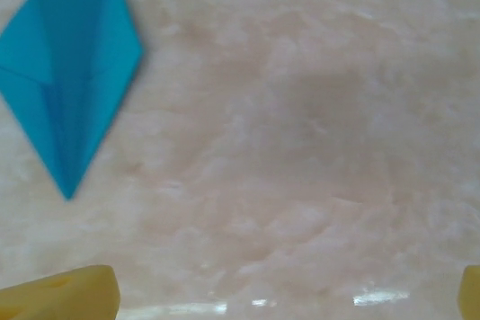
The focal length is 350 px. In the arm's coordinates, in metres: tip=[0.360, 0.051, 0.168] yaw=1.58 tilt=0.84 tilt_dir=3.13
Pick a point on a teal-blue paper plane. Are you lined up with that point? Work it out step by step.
Teal-blue paper plane: at (70, 46)
Where the gripper would land, going straight down: (285, 289)
Error right in the image ≈ -0.179 m
Error up in the image ≈ 0.190 m
Image right, in the arm's axes = (cos(yaw), sin(yaw)) = (cos(1.58), sin(1.58)) = (-0.009, 1.000)
Image up, in the arm's axes = (-sin(yaw), cos(yaw)) = (-1.000, -0.009)
Move = error right × image right + error up × image up = -0.179 × (-0.009, 1.000) + 0.190 × (-1.000, -0.009) = (-0.188, -0.181) m
New position = tip + move = (0.360, 0.051) + (-0.188, -0.181) = (0.172, -0.130) m
Length of the move = √((-0.188)² + (-0.181)²) = 0.261 m
Lined up (within 0.02 m)? 0.261 ≥ 0.02, so no
